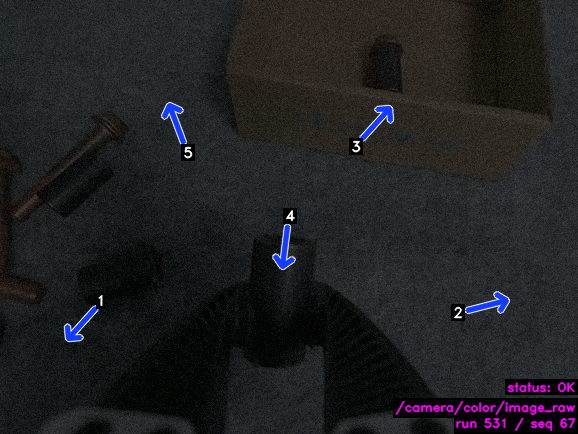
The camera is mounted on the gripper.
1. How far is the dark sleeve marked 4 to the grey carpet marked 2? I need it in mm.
133 millimetres
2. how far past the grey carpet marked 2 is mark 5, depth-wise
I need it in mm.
49 millimetres
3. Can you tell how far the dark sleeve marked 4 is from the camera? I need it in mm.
114 millimetres
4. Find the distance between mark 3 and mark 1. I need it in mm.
178 millimetres
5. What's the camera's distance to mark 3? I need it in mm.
188 millimetres
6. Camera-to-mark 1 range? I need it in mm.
182 millimetres
